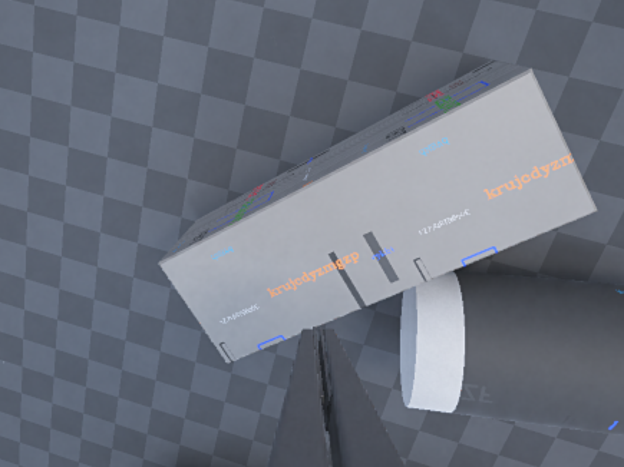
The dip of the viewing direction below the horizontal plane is 66°.
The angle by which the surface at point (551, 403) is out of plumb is 83°.
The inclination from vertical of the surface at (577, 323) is 35°.
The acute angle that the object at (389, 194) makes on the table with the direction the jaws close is 32°.
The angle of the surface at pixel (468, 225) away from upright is 90°.
